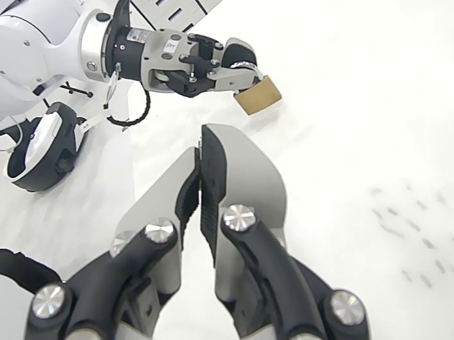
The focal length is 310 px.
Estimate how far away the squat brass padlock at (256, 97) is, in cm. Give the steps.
Actual size: about 4.4 cm
Endpoints: (241, 108), (275, 86)
Apparent size = sqrt((275 - 241)^2 + (108 - 86)^2) = 40 px
Distance = focal length * actual size / apparent size = 310 * 4.4 / 40 = 34.1 cm
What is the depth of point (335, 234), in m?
0.23
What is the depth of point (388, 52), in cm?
29.6
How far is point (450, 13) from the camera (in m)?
0.27
